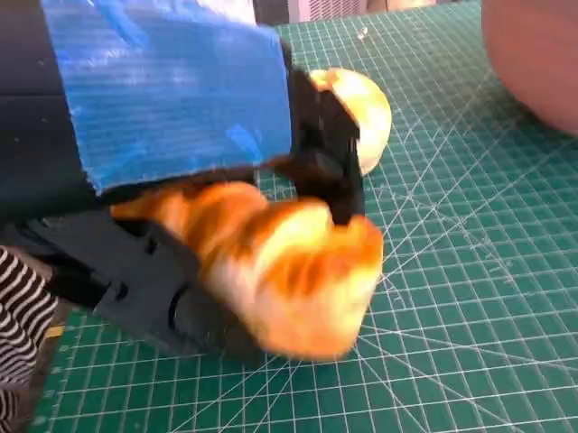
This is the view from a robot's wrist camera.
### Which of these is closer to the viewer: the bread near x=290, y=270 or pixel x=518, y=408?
Pretty sure it's the bread near x=290, y=270.

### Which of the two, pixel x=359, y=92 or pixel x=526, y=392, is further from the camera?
Pixel x=359, y=92 is further.

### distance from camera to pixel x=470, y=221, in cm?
18.6 centimetres or so.

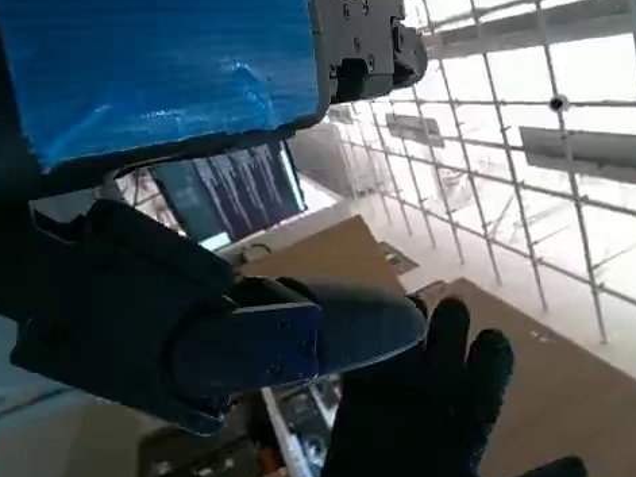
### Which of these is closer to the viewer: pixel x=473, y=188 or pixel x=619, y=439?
Pretty sure it's pixel x=619, y=439.

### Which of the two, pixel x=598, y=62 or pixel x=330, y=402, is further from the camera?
Pixel x=330, y=402 is further.

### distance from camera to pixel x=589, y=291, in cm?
325.9 centimetres or so.

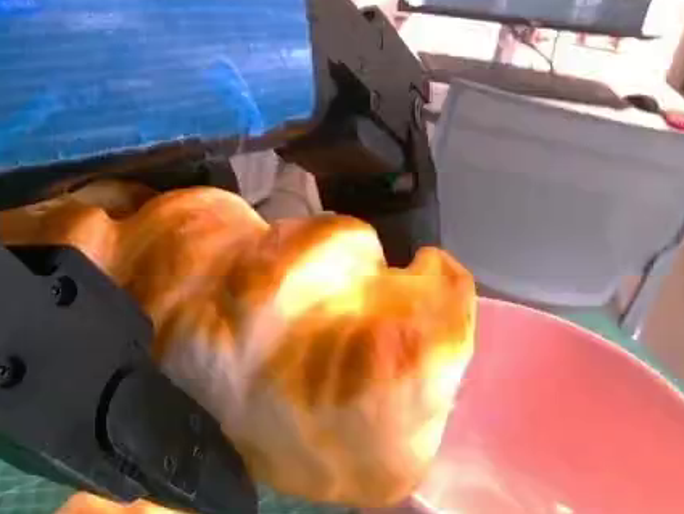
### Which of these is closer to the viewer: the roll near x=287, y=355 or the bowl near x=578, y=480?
Pretty sure it's the roll.

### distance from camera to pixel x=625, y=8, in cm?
116.4 centimetres or so.

